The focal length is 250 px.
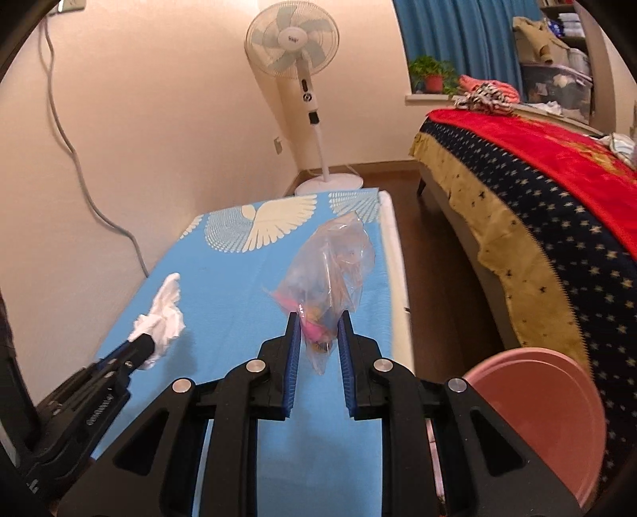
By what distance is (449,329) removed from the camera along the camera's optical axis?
2.025 ft

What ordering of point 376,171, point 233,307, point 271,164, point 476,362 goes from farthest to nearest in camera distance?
point 376,171 → point 271,164 → point 476,362 → point 233,307

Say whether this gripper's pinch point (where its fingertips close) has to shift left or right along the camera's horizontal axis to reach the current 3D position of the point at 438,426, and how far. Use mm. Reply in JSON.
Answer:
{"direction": "right", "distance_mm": 37}

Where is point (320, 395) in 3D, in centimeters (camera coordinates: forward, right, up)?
(20.0, 0.2, -12.2)

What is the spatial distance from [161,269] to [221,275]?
17.0 centimetres

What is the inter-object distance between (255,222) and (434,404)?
0.482 meters

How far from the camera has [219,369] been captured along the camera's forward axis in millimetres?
243

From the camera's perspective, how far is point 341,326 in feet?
0.349

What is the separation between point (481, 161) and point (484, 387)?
0.466 metres

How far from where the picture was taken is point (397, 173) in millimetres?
1439

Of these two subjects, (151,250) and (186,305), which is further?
(151,250)

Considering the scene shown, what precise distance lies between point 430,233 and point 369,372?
1014mm

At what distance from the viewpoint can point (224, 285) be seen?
361 millimetres

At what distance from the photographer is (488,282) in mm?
446

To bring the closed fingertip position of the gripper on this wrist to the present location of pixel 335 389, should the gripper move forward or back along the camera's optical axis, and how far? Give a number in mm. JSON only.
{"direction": "forward", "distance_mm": 72}

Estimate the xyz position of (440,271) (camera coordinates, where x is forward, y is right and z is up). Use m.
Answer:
(0.793, 0.435, -0.036)

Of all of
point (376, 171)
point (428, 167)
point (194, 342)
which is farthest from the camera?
point (376, 171)

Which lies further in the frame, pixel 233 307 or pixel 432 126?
pixel 432 126

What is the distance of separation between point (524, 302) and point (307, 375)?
1.169 ft

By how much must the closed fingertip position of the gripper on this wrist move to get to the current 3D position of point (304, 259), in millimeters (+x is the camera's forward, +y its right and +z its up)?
(3, -9, 38)

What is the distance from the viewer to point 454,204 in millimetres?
614

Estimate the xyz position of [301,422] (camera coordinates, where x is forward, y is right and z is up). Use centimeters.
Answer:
(18.2, -1.5, -14.2)

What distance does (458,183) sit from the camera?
570mm

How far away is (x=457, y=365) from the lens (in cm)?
53.0

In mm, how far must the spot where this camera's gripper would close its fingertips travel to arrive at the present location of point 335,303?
23

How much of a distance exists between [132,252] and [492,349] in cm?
90.5

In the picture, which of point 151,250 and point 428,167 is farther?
point 428,167
